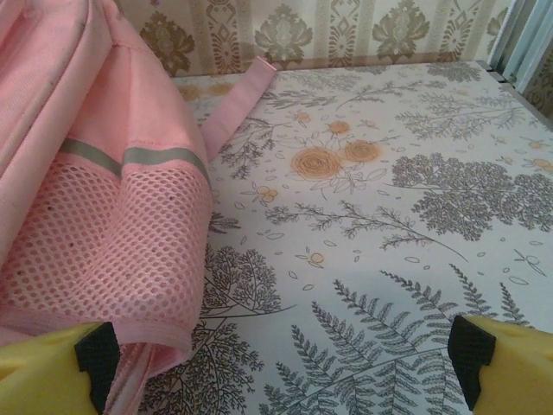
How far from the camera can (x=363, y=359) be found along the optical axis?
0.17 meters

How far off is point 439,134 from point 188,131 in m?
0.23

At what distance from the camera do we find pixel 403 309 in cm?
18.6

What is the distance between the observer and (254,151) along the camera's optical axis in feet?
0.94

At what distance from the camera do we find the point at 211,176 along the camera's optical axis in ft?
0.88

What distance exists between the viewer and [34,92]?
138 millimetres

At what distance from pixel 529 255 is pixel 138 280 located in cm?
22.3

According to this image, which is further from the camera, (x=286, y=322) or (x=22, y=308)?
(x=286, y=322)

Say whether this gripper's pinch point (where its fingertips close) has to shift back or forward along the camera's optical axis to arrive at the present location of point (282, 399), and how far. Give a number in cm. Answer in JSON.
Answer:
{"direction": "forward", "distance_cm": 6.4}

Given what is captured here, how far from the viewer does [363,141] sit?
29.4cm

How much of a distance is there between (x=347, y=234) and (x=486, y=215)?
98 mm

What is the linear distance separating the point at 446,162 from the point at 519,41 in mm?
250

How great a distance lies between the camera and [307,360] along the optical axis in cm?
16.9

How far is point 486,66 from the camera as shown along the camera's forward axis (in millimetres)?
422

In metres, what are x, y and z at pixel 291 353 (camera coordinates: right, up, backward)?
(0.006, -0.075, -0.172)

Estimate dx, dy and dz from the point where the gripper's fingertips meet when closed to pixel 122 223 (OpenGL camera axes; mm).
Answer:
(-66, 29, -47)

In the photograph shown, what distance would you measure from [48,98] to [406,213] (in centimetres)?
21.5

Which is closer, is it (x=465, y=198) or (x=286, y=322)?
(x=286, y=322)

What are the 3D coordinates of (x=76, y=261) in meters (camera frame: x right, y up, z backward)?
(-0.078, -0.021, -0.128)

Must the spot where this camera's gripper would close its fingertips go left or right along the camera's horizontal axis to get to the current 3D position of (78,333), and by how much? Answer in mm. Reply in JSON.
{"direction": "left", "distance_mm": 51}

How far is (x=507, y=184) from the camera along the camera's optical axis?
0.823 feet

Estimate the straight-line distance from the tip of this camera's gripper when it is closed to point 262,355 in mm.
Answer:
89

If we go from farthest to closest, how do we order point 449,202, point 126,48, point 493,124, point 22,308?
point 493,124
point 449,202
point 126,48
point 22,308

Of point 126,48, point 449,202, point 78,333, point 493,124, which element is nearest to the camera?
point 78,333

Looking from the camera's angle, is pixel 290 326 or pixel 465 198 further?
pixel 465 198

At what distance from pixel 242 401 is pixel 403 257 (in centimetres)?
12.4

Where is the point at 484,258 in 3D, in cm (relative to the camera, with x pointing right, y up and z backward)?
(12.7, -3.2, -20.7)
